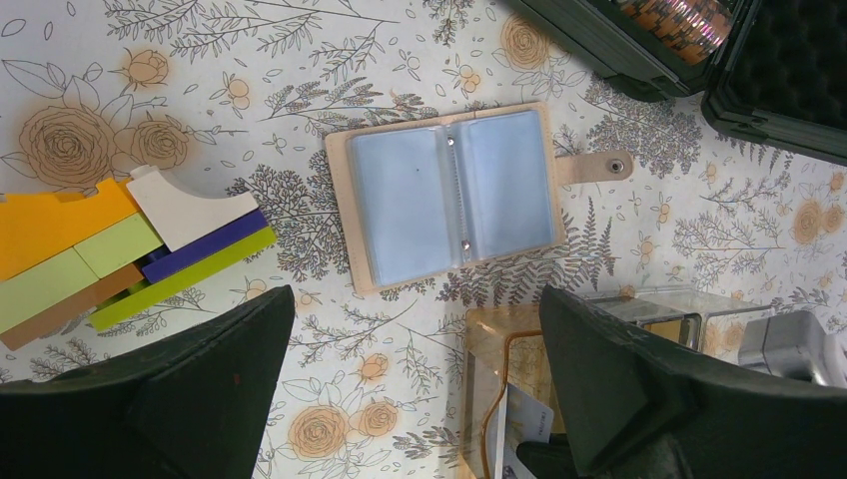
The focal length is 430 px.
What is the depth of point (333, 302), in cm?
27.8
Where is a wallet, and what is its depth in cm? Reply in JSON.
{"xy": [448, 180], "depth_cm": 28.1}
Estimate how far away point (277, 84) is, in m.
0.25
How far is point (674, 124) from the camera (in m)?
0.35
